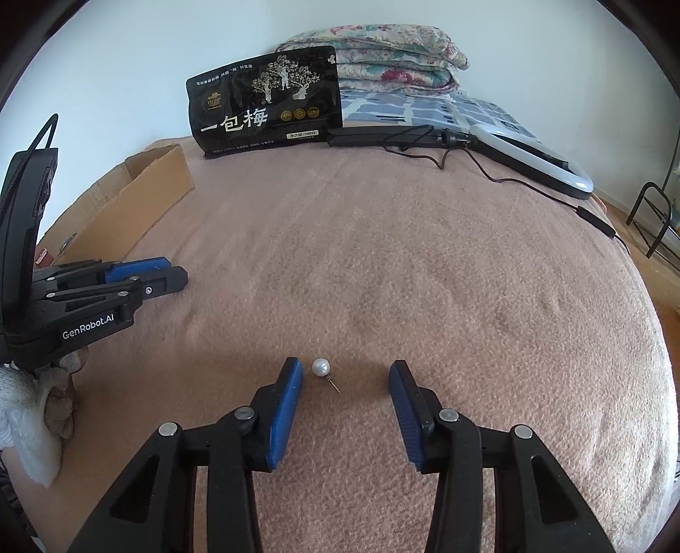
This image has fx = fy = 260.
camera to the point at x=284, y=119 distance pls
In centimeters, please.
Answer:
30.6 cm
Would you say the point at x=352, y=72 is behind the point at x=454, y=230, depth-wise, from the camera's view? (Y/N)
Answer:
Y
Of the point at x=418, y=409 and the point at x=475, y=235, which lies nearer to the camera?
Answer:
the point at x=418, y=409
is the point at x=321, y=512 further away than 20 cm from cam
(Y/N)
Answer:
N
